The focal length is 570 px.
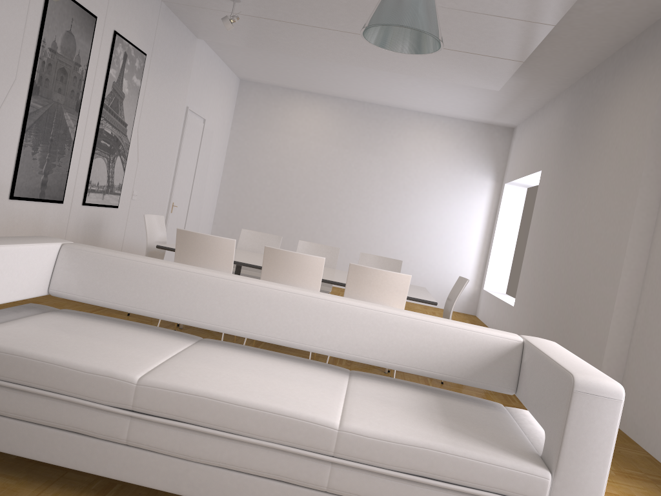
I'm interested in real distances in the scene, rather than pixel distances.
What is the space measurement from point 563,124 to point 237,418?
6.59 m

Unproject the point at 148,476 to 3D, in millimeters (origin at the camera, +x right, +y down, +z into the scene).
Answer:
(-663, 876, 2088)

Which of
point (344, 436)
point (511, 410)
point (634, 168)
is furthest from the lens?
point (634, 168)

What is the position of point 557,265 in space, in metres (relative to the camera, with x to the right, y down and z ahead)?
(2.56, 0.33, 6.47)

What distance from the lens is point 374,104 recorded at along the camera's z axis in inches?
420

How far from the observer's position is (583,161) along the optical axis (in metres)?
6.26

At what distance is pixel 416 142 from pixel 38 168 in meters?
7.11

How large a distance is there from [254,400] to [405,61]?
588 centimetres

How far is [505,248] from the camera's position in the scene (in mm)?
10269

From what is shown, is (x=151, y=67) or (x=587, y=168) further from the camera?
(x=151, y=67)

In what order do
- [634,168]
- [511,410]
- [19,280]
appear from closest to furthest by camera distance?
[19,280]
[511,410]
[634,168]

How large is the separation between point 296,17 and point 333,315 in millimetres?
4586

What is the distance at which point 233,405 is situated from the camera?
2.04m

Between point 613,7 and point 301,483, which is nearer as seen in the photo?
point 301,483

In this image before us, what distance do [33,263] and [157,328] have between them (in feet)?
2.08

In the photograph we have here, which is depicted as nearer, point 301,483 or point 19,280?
point 301,483

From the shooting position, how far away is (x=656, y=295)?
4485 mm

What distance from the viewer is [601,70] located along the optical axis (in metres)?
6.29

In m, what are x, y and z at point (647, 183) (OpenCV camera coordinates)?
(2.63, -0.44, 4.75)

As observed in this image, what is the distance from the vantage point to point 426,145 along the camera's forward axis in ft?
34.8

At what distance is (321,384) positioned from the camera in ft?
7.90

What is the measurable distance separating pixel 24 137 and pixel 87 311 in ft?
5.15

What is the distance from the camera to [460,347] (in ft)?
8.55
